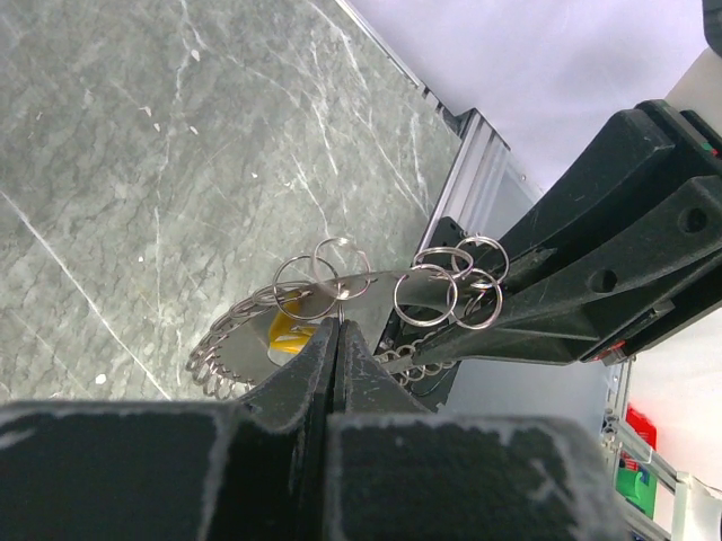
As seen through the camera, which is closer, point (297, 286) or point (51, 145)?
point (297, 286)

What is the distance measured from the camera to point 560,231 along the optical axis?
0.555 ft

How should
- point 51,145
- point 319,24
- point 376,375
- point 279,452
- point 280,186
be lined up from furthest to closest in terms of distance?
point 319,24, point 280,186, point 51,145, point 376,375, point 279,452

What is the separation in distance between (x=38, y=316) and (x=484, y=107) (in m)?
0.601

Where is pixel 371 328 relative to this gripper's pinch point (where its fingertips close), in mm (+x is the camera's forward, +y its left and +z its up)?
(342, -12, -42)

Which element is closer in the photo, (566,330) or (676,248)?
(676,248)

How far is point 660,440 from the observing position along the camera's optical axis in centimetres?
211.2

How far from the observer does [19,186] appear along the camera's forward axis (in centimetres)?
32.0

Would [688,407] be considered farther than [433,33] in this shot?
Yes

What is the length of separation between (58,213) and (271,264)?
17.8cm

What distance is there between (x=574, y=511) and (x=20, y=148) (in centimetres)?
41.1

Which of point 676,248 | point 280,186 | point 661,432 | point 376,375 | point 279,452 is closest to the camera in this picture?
point 279,452

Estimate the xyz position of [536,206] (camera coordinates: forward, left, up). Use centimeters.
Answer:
(17.7, -7.1, 2.7)

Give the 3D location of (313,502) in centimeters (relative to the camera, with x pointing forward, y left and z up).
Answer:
(6.8, 0.7, -3.6)

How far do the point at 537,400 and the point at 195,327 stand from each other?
515mm

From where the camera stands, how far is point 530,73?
0.579 m

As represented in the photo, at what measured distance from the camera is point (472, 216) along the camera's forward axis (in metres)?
0.621

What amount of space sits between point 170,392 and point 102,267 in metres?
0.115

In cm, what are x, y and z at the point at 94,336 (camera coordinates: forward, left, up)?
(33.6, 20.4, -4.8)

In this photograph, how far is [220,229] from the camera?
406 millimetres

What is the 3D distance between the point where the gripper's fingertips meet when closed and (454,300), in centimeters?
3.9

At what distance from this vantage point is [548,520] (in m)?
0.030

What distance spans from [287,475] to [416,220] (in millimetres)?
521

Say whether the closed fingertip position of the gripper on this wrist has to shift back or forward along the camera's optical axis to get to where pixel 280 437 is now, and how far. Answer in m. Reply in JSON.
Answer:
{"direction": "back", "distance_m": 0.105}

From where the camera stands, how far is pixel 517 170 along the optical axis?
70.4cm

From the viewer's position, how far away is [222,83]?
42.6 cm

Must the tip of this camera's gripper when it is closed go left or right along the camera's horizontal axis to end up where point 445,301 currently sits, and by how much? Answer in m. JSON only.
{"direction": "right", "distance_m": 0.032}
